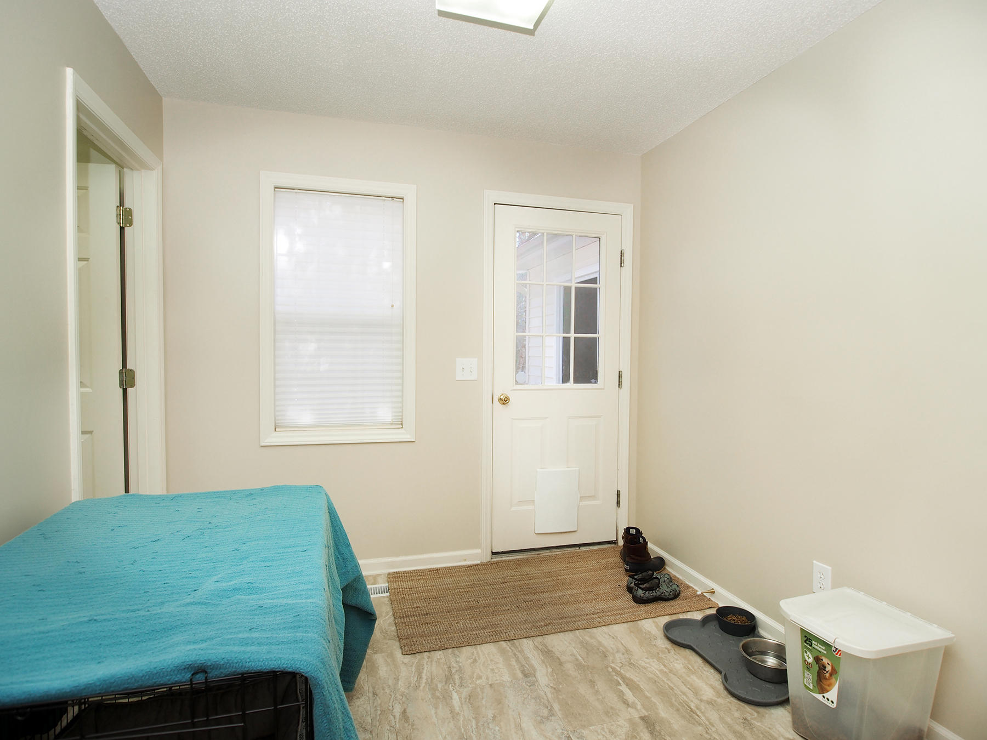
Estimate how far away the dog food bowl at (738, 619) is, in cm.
225.4
